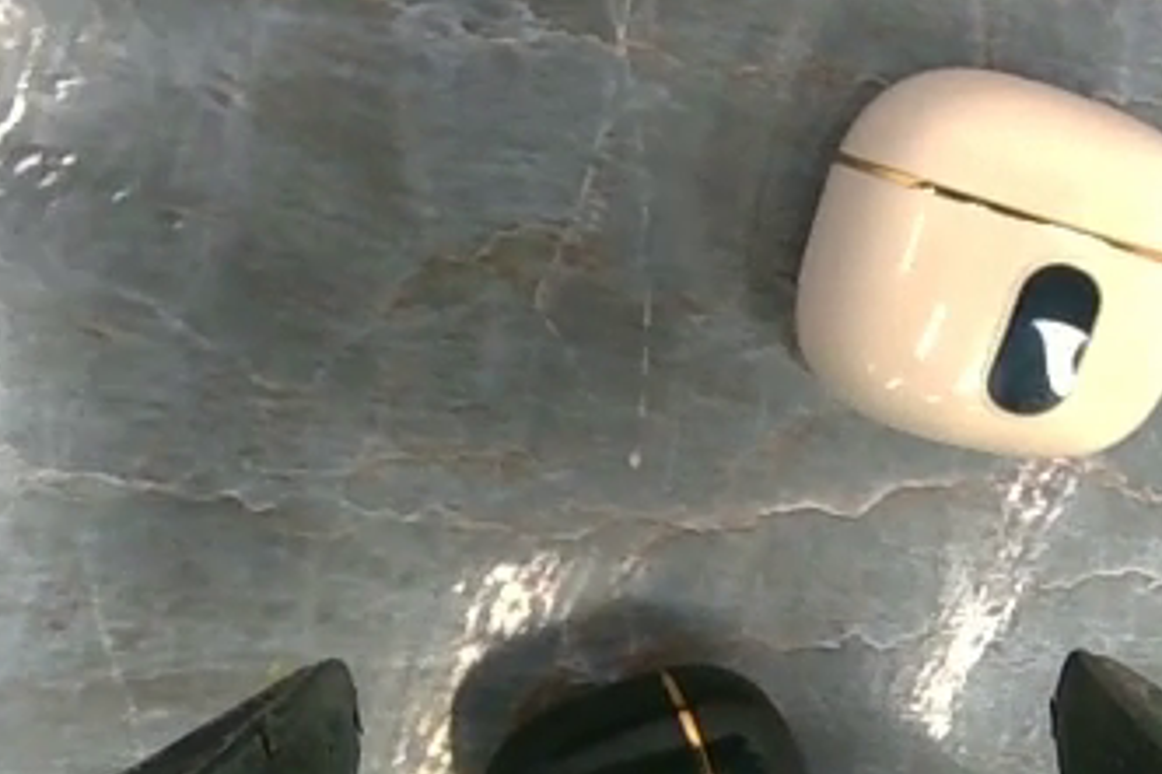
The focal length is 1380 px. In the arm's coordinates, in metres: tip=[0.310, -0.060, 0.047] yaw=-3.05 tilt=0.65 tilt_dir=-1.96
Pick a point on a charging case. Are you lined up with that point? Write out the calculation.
Charging case: at (1016, 243)
Going straight down, the gripper lands at: (613, 577)
Gap right in the image ≈ 0.043 m
Gap up in the image ≈ 0.044 m
Image right, in the arm's axes = (cos(yaw), sin(yaw)) = (cos(-3.05), sin(-3.05)) = (-0.996, -0.091)
Image up, in the arm's axes = (-sin(yaw), cos(yaw)) = (0.091, -0.996)
Move = gap right × image right + gap up × image up = 0.043 × (-0.996, -0.091) + 0.044 × (0.091, -0.996) = (-0.039, -0.048) m
Goal = tip + move = (0.310, -0.060) + (-0.039, -0.048) = (0.271, -0.108) m
Distance to move = √((-0.039)² + (-0.048)²) = 0.062 m
Lined up (within 0.02 m)? 0.062 ≥ 0.02, so no
